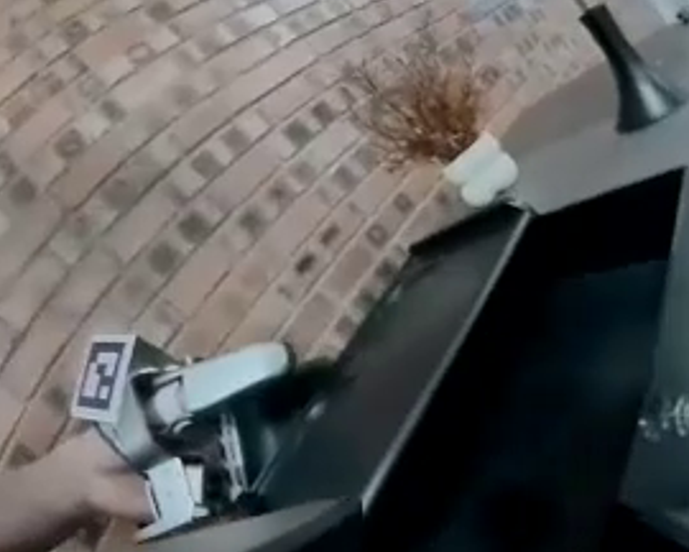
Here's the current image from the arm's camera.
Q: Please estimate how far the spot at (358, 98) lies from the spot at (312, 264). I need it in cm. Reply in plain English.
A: A string stretched from the spot at (358, 98) to the spot at (312, 264) would measure 38.7 centimetres.
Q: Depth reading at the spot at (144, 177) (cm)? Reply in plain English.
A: The distance between the lens and the spot at (144, 177) is 64.6 centimetres.
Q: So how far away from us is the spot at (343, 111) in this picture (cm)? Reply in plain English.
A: The depth at the spot at (343, 111) is 81.1 centimetres.
